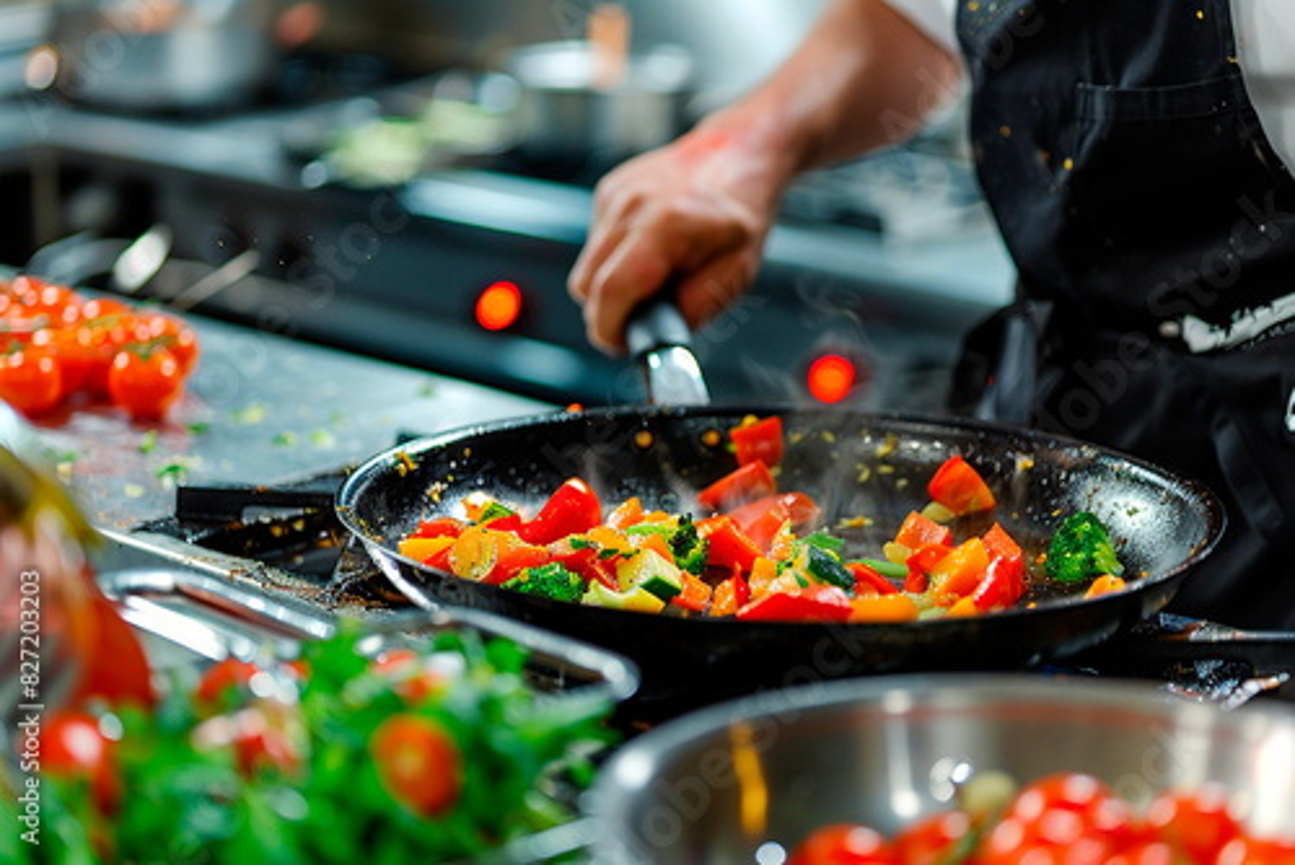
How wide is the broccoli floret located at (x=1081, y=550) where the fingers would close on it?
26 mm
